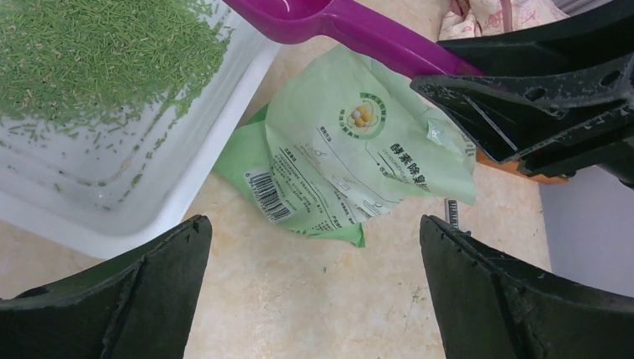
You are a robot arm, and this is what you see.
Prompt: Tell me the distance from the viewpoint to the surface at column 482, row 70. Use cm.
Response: It's roughly 23.6 cm from the lens.

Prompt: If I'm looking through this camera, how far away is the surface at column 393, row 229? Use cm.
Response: I'd say 57.4 cm.

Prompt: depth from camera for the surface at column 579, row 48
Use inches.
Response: Somewhere near 7.6 in.

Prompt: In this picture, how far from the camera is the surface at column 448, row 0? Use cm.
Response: Roughly 76.4 cm from the viewpoint.

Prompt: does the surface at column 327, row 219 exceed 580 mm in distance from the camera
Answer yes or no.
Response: No

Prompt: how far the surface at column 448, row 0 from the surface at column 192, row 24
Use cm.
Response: About 56.9 cm apart.

